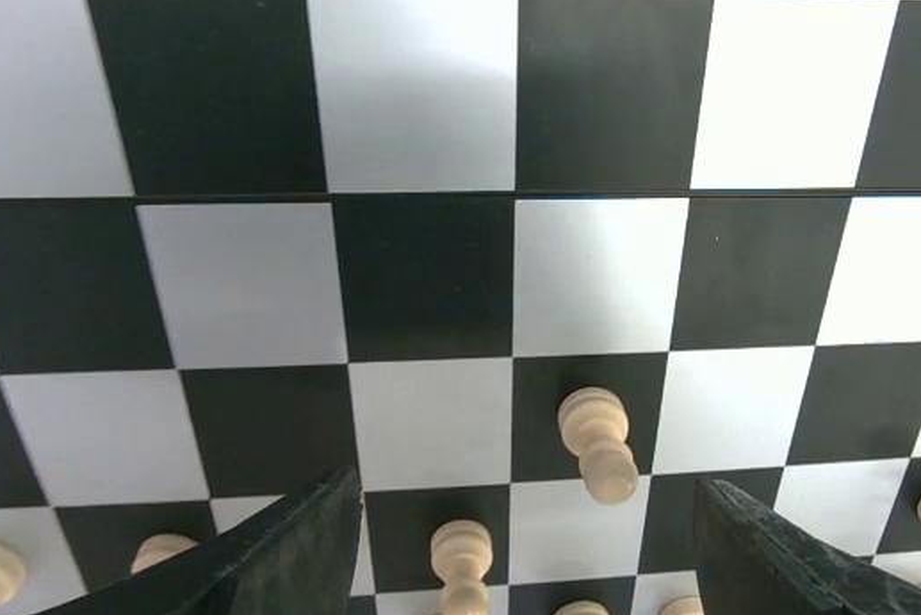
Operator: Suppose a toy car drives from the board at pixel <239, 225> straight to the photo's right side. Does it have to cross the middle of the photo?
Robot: Yes
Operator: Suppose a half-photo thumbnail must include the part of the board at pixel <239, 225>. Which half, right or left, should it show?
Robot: Left
